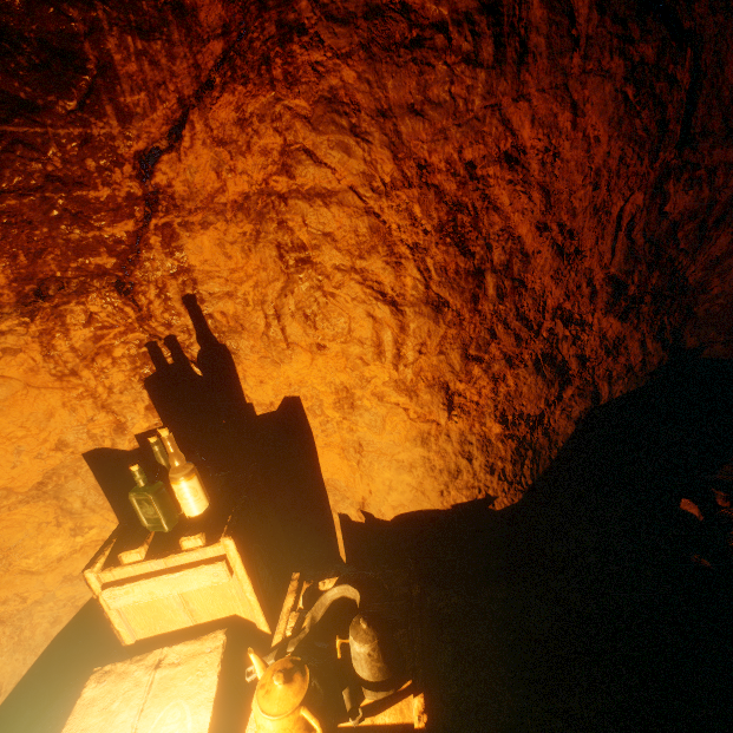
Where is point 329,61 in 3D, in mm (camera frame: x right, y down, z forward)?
(-165, -1377, 1717)

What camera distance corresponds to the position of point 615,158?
216 centimetres

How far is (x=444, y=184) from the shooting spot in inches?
78.3

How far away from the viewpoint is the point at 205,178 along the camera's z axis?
1971 millimetres

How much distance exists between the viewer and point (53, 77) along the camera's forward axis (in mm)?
1839

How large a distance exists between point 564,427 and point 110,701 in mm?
2828

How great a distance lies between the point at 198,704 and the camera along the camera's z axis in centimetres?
141

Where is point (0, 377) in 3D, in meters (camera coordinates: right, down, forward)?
(-1.95, 0.06, 2.02)

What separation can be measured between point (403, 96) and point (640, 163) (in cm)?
150

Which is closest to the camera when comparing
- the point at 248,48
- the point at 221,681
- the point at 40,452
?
the point at 221,681

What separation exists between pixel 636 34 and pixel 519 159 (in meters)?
0.80

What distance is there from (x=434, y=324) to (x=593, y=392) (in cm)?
144

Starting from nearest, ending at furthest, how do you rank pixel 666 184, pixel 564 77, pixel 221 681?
pixel 221 681
pixel 564 77
pixel 666 184

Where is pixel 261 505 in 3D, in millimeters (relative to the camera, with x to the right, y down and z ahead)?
(-575, 764, 2065)

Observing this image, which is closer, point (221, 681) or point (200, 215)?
point (221, 681)

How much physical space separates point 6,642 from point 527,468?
126 inches

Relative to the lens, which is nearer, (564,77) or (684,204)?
(564,77)

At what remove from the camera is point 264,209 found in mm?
1933

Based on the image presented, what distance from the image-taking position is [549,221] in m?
2.23

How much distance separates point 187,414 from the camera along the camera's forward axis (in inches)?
95.4

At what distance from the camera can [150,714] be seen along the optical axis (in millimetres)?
1410

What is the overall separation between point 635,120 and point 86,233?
3.03m

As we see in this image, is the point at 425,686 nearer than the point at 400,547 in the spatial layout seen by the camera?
Yes
